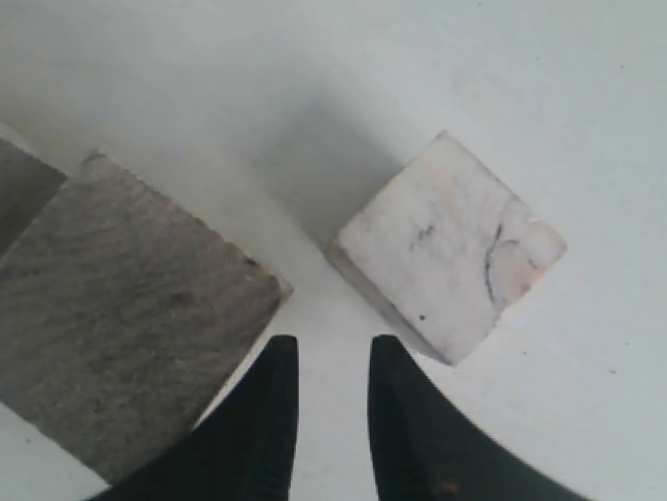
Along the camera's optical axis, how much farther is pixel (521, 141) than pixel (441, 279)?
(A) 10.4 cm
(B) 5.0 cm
B

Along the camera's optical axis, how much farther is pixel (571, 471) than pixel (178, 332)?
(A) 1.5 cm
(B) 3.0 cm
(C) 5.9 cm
C

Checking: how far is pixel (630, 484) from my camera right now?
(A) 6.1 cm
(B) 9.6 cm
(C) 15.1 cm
C

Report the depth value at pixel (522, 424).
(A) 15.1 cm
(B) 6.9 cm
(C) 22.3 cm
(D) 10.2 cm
A

